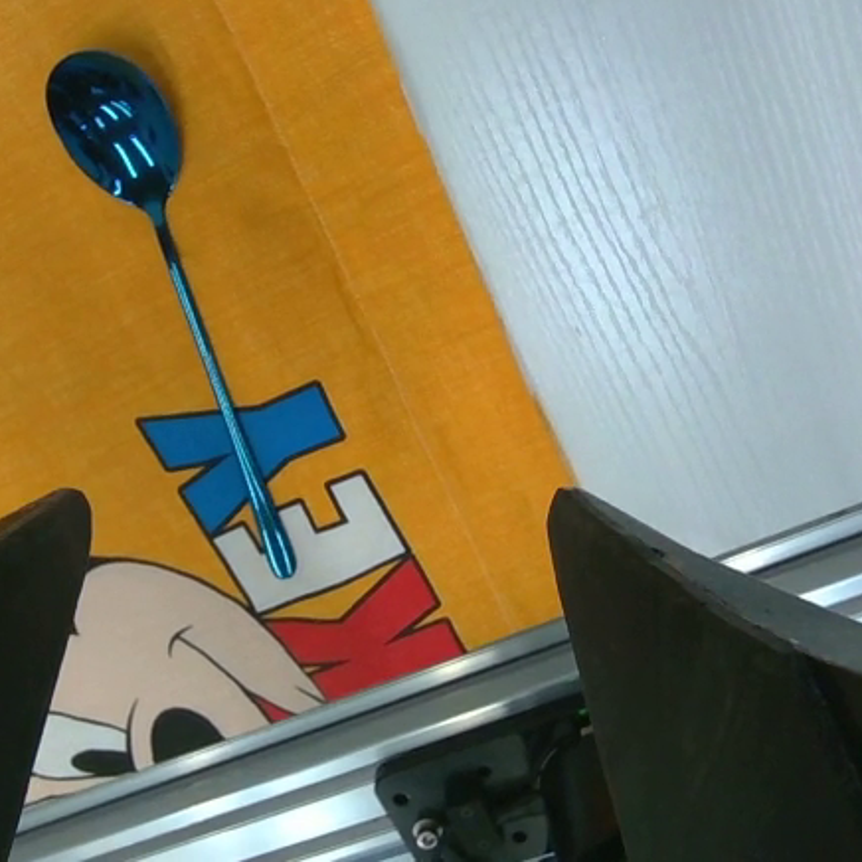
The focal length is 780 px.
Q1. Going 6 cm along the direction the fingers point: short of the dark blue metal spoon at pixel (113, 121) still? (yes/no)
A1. Yes.

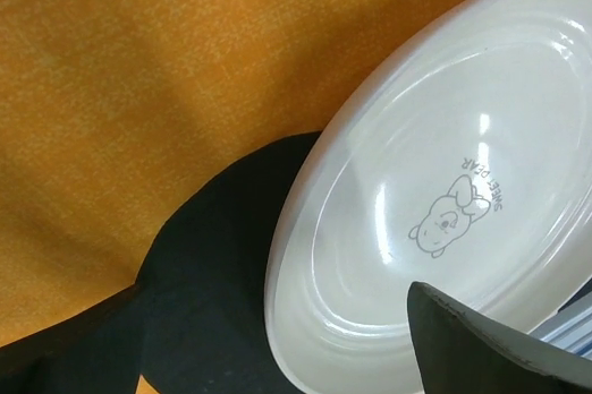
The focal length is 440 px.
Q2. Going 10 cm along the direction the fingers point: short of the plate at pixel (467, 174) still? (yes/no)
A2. No.

